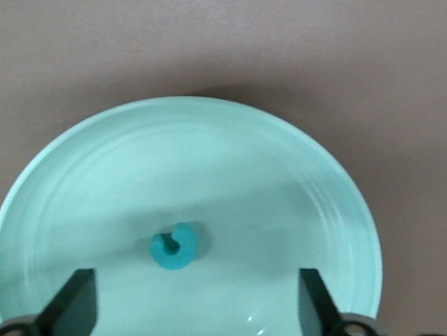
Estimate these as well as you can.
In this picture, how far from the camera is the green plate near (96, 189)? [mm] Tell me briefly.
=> Looks like 209 mm.
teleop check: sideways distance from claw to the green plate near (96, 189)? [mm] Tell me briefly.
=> Maybe 56 mm to the left.
